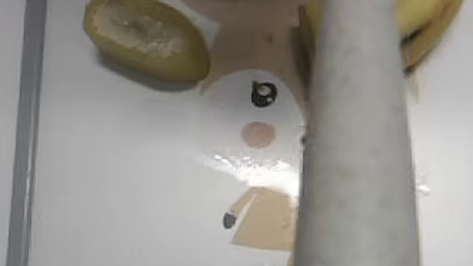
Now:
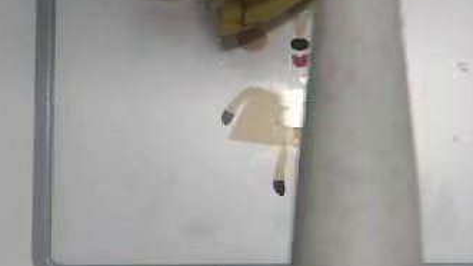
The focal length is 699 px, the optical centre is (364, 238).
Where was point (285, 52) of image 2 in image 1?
[296, 149]
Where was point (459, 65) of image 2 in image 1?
out of view
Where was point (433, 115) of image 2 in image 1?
[461, 218]
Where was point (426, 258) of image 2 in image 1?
out of view
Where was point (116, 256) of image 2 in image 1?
out of view
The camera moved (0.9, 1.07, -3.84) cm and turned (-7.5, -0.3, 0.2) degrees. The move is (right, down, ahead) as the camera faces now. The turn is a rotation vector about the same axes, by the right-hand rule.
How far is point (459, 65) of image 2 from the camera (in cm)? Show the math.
Same point in image 1: out of view, so can't triangulate
Depth ~ 31.4 cm
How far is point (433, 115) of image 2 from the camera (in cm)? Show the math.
Same point in image 1: (461, 218)
Lens distortion: small
With the camera's turn undone = (461, 218) rotated by (7.5, 0.3, -0.2) degrees = (466, 125)
Shift in x = 466 - 433 = 33 px
Pixels from centre = 466 - 364 = 102 px
Depth = (focal length * move right - pixels from centre * move ahead) / shift = (699 * 0.9 - 102 * (-3.84)) / 33 = (629.1 - (-391.68)) / 33 = 1020.78 / 33 = 30.9 cm
